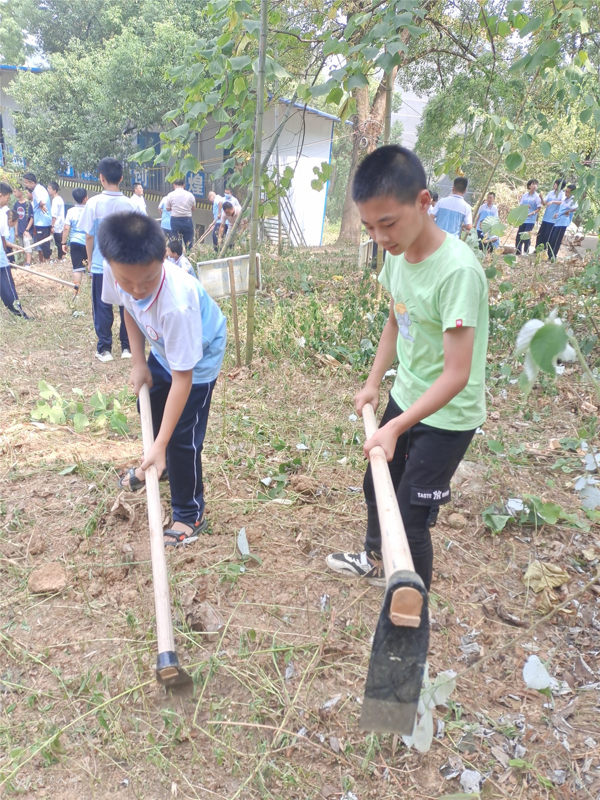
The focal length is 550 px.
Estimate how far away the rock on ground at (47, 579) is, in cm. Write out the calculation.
Endpoints: (28, 579), (67, 579)
Real size ≈ 16.1 cm
Size in the image = 67 - 28 = 39 px
Distance from the camera = focal length · real size / size in the image = 550 · 16.1 / 39 = 227.1 cm
